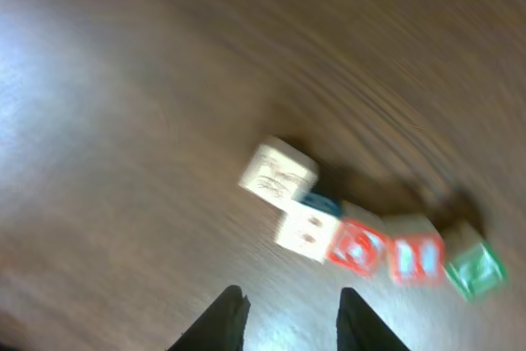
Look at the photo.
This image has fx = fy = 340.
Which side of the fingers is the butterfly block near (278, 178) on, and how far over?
Left by 0.6 cm.
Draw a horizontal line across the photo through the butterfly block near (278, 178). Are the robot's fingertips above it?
No.
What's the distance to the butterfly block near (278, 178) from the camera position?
19.5 cm.
